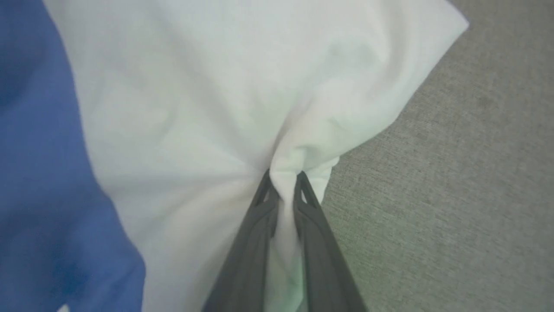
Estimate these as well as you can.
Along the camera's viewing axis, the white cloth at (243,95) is 0.107 m out.
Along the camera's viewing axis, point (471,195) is 0.110 m out.
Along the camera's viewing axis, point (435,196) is 0.109 m out.
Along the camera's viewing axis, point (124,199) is 0.101 m out.
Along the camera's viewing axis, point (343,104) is 0.103 m out.
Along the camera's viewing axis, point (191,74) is 0.103 m out.
